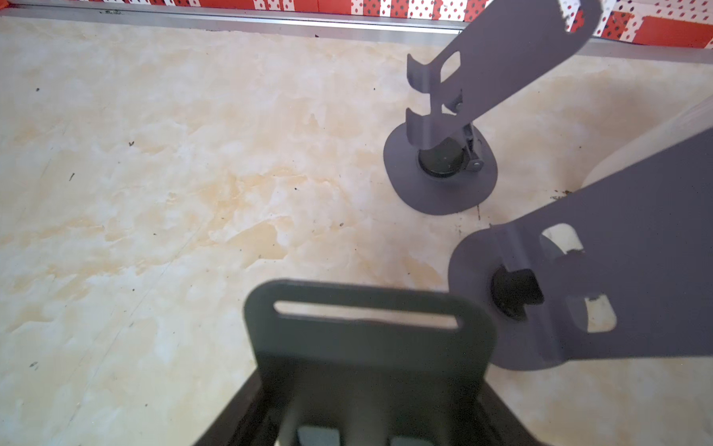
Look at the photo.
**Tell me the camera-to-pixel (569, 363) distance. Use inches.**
Around 6.0 inches.

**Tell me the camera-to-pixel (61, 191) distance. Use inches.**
Around 8.3 inches.

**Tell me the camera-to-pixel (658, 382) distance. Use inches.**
Around 5.8 inches.

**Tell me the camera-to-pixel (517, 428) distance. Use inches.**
Around 2.4 inches.

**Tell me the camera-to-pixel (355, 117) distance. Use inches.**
Around 8.8 inches.

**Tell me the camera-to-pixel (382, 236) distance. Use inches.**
Around 7.3 inches.

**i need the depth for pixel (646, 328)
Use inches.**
That's 3.5 inches.

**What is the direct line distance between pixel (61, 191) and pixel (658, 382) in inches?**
Just about 16.5 inches.

